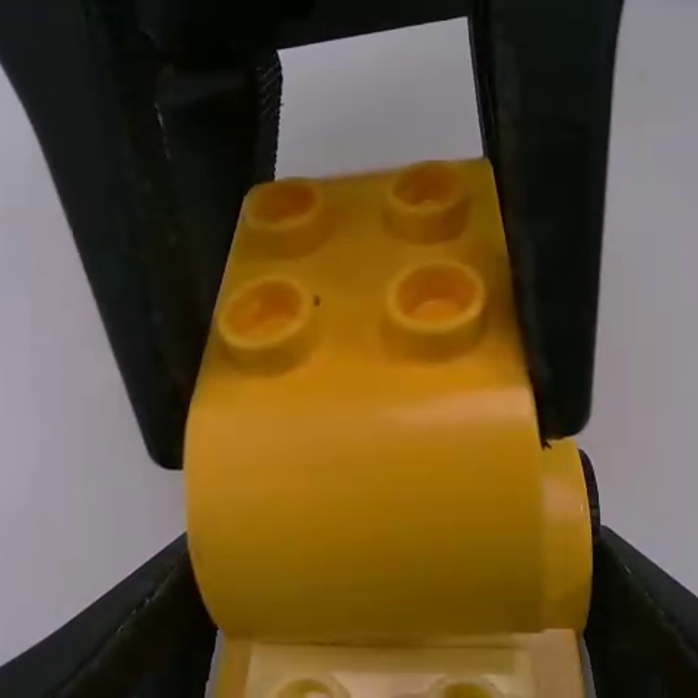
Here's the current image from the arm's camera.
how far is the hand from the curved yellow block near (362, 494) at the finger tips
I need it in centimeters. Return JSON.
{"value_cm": 4.6}

